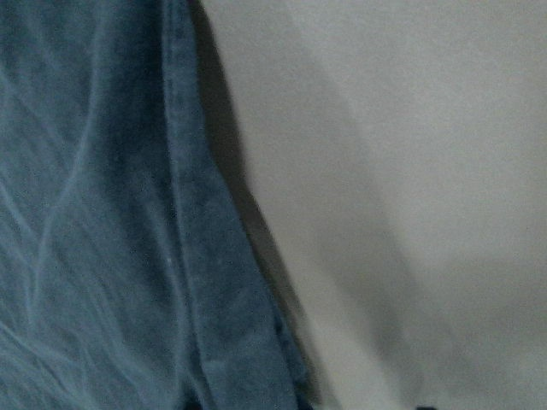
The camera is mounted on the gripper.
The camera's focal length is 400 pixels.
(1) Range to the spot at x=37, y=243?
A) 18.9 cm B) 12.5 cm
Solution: A
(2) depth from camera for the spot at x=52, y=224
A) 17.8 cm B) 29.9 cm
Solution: A
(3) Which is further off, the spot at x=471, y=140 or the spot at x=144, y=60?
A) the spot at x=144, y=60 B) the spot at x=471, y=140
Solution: A
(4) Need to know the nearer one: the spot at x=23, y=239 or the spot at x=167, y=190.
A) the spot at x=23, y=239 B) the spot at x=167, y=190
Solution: B
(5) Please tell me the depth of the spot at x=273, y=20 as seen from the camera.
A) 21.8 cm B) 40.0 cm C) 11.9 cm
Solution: C
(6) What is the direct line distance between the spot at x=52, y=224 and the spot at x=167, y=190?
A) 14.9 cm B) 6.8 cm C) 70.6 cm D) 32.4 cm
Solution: B
